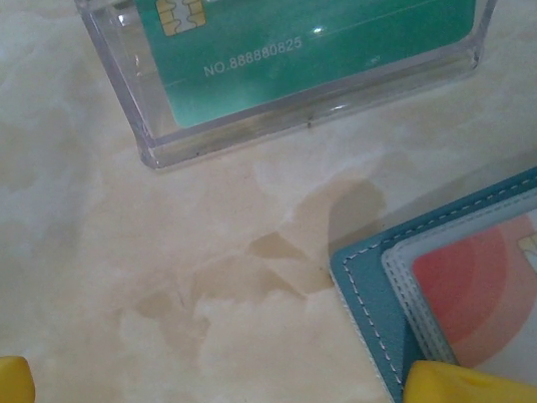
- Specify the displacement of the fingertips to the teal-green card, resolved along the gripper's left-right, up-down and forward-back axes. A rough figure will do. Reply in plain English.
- The three-part move needed to put the fingertips on the teal-green card is 0cm right, 7cm up and 5cm forward.
